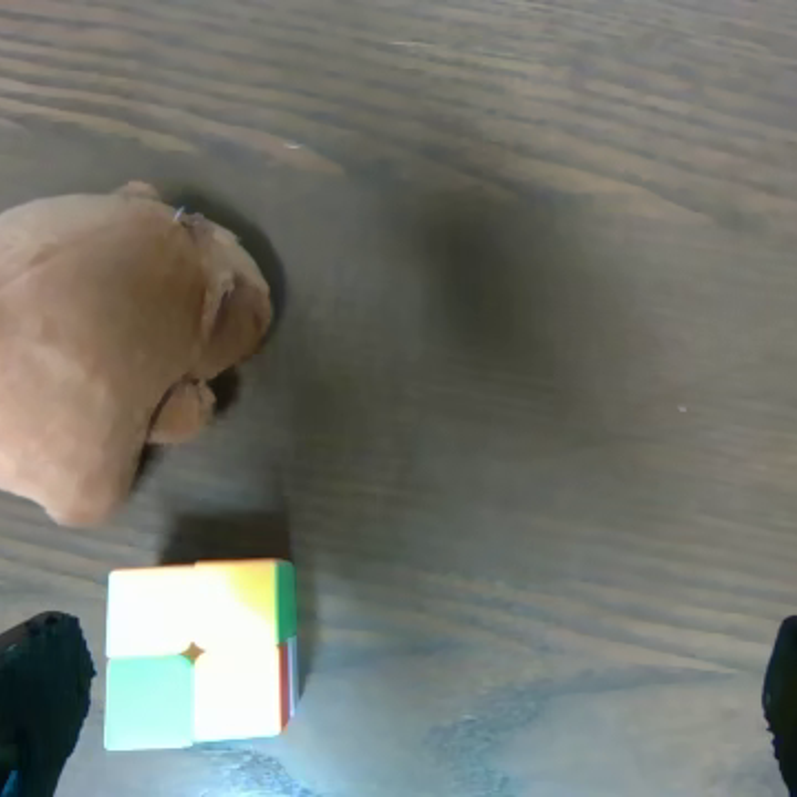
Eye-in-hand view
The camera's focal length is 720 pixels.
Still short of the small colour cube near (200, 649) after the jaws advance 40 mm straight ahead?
Yes.
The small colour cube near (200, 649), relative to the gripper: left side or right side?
Left.
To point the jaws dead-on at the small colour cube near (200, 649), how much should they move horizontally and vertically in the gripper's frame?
62 mm to the left, 83 mm down.
